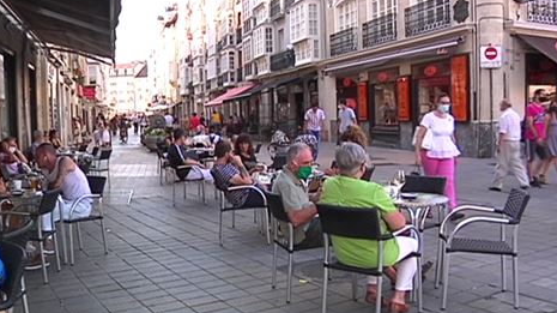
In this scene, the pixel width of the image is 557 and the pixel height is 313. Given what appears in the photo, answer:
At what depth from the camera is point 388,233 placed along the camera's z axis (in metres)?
4.16

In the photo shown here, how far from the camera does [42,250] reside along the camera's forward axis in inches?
216

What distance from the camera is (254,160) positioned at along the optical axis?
9.92m

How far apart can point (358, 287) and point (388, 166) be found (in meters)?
11.2

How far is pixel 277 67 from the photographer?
33839 mm

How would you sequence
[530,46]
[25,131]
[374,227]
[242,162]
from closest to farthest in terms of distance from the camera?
[374,227] → [242,162] → [25,131] → [530,46]

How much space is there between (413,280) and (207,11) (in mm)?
54501

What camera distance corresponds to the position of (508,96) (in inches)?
714

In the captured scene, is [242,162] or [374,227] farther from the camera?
[242,162]

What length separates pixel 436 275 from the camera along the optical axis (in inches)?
210

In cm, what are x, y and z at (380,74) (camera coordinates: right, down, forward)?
(404, -323, 2349)

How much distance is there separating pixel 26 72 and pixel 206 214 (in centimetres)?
914

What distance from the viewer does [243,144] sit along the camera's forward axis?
29.8ft

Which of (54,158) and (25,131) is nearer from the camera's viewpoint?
(54,158)

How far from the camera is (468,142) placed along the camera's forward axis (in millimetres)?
18059

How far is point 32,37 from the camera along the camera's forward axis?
15623mm

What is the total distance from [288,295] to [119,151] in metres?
23.7

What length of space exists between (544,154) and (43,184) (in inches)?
350

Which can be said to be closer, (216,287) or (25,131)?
(216,287)

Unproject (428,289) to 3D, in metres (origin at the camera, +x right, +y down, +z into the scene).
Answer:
(1.29, 1.15, 5.11)

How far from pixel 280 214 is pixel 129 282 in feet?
5.51

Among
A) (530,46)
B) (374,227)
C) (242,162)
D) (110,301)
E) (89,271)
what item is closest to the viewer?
(374,227)

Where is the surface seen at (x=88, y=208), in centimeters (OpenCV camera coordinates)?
(-214, 58, 655)
